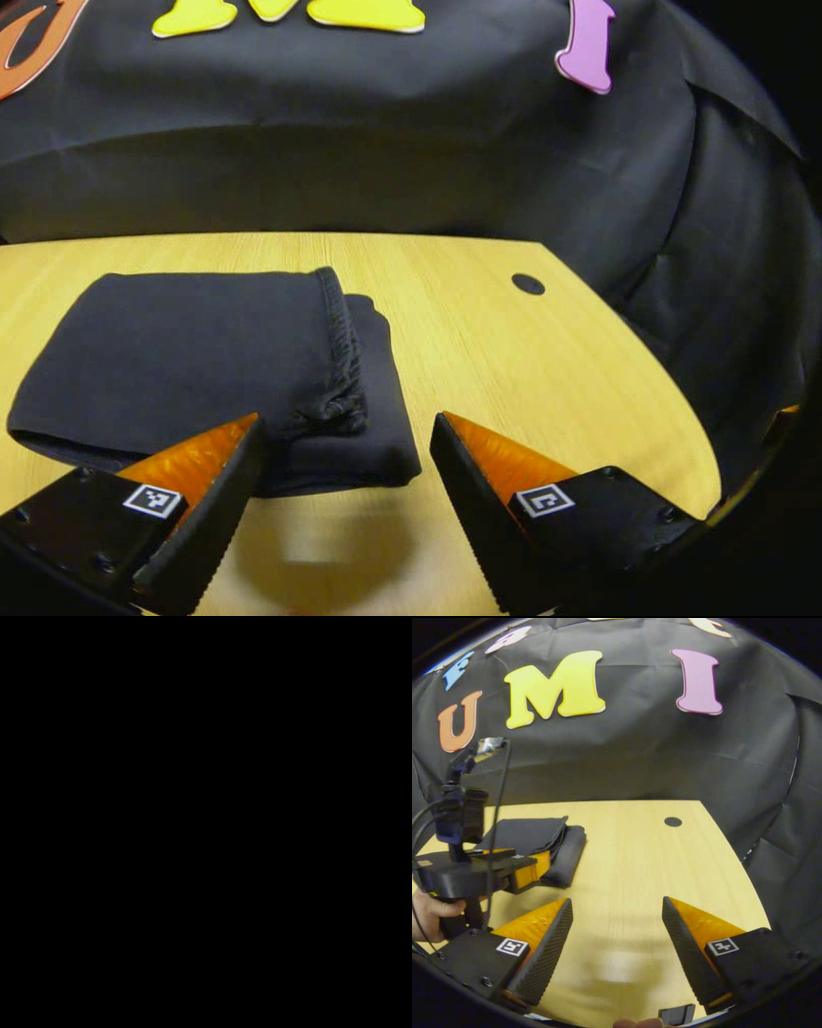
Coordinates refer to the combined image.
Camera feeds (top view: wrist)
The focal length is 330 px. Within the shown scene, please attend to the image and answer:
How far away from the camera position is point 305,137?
0.318 metres

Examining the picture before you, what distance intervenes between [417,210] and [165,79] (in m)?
0.393

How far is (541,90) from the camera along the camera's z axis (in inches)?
13.16

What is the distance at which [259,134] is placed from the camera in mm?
296

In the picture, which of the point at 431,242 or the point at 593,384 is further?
the point at 431,242

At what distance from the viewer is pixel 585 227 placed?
0.542 metres

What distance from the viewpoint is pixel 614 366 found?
1.196 feet

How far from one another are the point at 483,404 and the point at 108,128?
1.843 feet

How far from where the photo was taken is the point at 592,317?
43.6cm

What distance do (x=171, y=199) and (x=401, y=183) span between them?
312 mm

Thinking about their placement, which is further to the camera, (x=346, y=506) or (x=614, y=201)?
(x=614, y=201)

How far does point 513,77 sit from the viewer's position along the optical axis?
12.31 inches

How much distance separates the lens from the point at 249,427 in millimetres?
126

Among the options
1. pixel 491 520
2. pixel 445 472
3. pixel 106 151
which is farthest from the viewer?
pixel 106 151

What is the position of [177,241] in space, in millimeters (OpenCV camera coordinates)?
(-318, -104, 356)

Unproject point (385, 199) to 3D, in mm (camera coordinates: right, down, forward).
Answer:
(-31, -167, 418)

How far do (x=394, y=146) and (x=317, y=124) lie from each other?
99 mm
